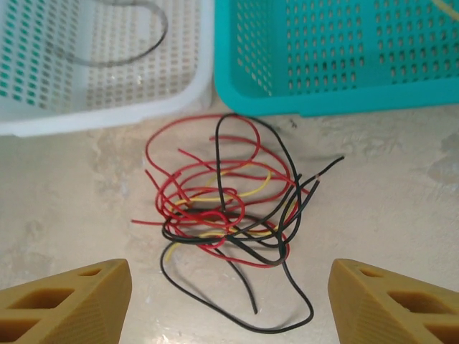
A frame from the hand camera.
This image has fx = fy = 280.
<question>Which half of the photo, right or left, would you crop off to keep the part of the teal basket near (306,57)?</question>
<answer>left</answer>
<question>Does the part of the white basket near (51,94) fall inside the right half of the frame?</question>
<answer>no</answer>
